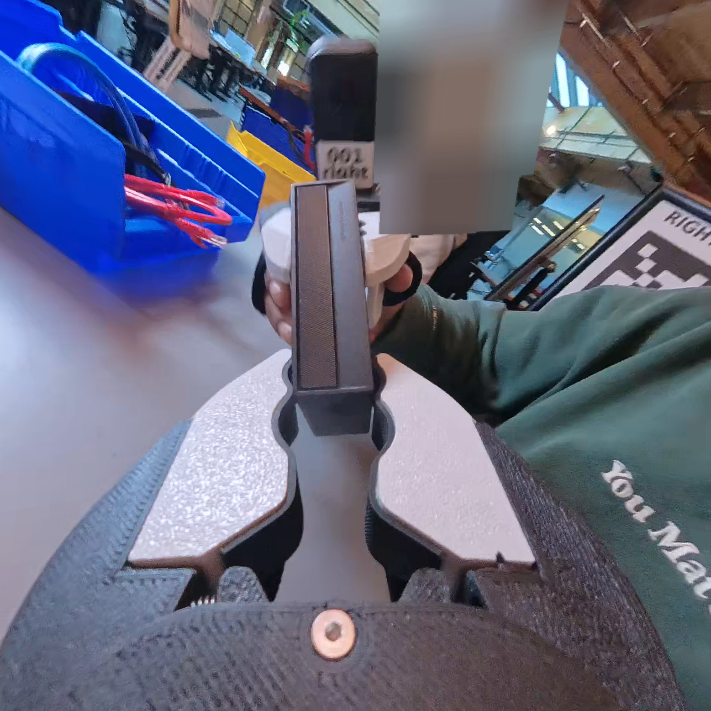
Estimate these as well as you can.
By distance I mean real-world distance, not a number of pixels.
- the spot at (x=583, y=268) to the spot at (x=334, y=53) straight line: 0.717 m.
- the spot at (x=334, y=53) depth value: 0.222 m.
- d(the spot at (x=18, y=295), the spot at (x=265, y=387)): 0.228 m.
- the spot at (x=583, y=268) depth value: 0.771 m.
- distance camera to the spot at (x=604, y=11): 4.172 m.
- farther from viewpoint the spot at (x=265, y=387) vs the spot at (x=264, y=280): The spot at (x=264, y=280).
